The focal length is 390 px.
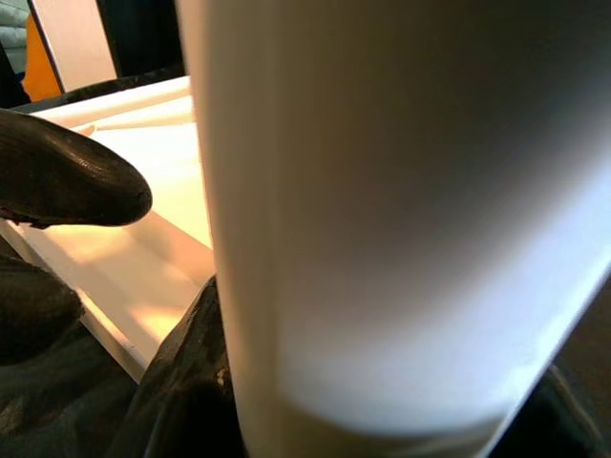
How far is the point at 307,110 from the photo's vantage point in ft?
0.14

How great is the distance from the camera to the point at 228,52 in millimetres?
42

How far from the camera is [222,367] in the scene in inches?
2.36

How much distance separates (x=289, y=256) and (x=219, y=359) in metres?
0.02

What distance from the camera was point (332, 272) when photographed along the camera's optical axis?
0.05m

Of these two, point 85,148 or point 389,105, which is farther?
point 85,148

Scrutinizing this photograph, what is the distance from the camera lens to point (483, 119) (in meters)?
0.04

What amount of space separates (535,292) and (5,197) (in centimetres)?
11.5

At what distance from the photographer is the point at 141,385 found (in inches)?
2.43

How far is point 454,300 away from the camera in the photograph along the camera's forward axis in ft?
0.16

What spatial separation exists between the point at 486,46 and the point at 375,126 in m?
0.01

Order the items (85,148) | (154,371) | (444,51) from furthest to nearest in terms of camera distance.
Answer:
1. (85,148)
2. (154,371)
3. (444,51)

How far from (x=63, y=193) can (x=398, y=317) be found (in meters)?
0.09

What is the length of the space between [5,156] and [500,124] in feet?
0.35

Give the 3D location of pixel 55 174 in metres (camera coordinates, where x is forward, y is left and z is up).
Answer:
(0.093, 0.060, 0.012)

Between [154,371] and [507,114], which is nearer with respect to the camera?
[507,114]

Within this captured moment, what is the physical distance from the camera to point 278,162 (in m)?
0.04

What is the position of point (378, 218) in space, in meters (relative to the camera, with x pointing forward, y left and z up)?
(0.045, -0.009, 0.001)

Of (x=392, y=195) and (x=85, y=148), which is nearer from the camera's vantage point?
(x=392, y=195)

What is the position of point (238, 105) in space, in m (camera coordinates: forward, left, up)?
(0.044, 0.007, 0.014)

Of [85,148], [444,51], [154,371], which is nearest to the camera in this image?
[444,51]

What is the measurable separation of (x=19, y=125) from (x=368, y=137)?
92 mm

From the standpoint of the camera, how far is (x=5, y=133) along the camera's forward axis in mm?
91
